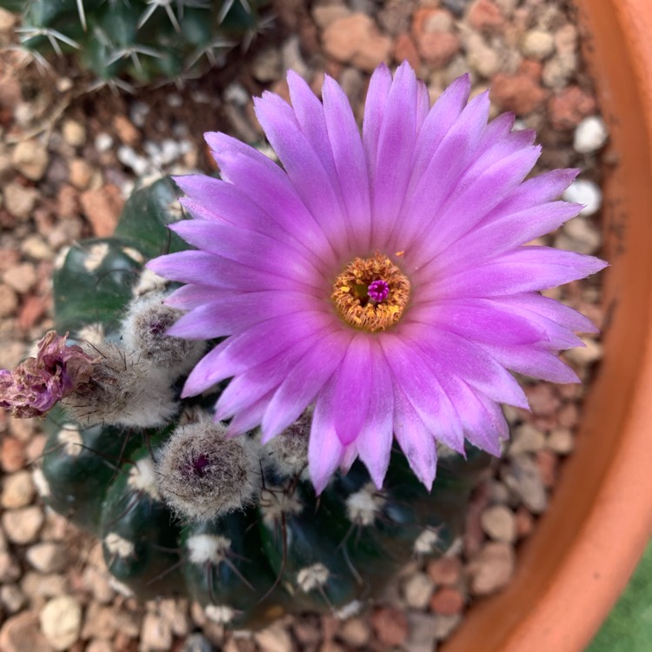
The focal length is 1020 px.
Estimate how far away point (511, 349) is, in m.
0.124
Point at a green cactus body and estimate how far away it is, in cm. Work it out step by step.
Position in the image: (276, 496)
Opposite edges: (54, 291), (374, 594)
Apparent size = √((374 - 54)² + (594 - 291)²) = 441 px
Actual size ≈ 6.2 cm
Depth = focal length · actual size / apparent size = 1020 · 6.2 / 441 = 14.3 cm
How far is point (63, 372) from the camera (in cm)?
11.8
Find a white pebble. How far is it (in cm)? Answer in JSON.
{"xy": [584, 196], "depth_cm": 19.3}
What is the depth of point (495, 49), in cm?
20.4
